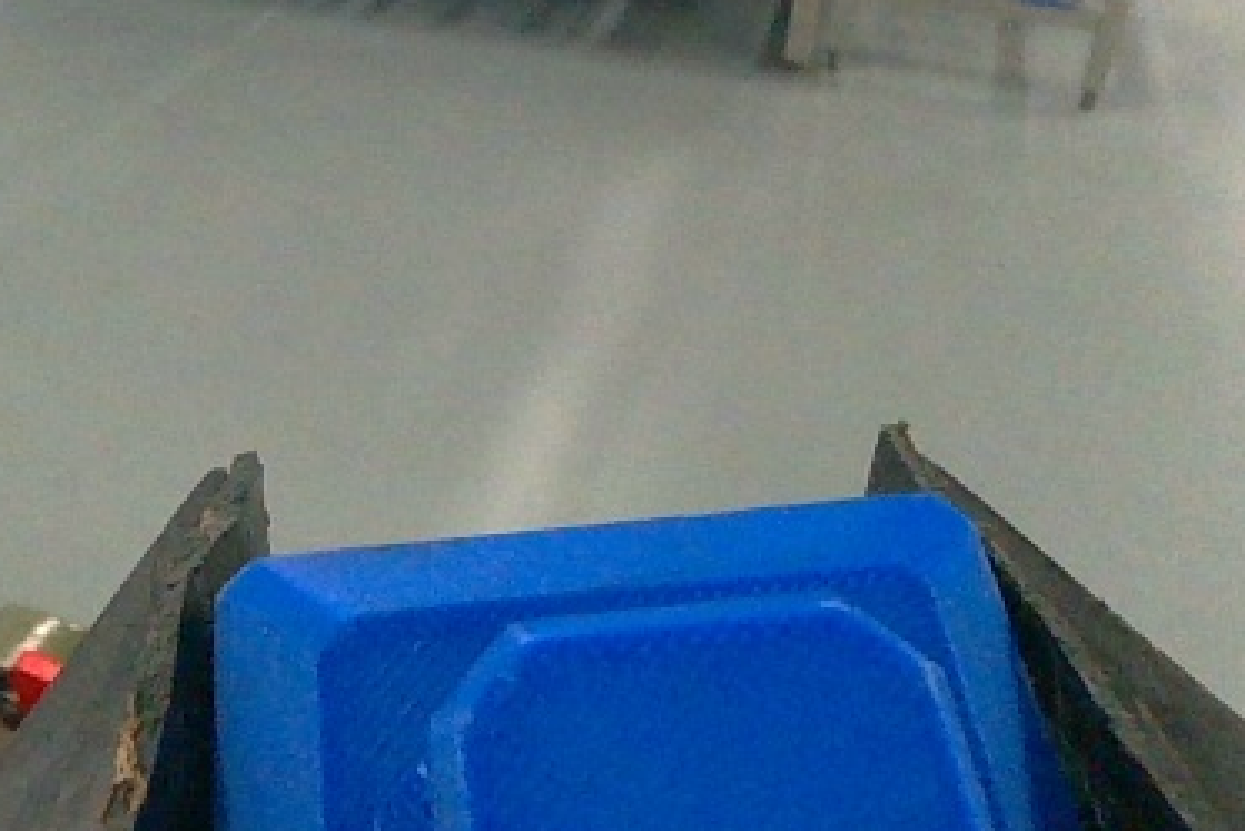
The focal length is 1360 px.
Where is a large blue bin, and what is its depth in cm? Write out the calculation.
Location: (679, 749)
Endpoints: (218, 740), (1049, 740)
Span in the image = 1049 - 218 = 831 px
Real span ≈ 4.4 cm
Distance from the camera = focal length · real span / span in the image = 1360 · 4.4 / 831 = 7.2 cm
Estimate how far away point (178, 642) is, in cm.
7.3
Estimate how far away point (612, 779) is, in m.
0.065
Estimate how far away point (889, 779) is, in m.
0.065
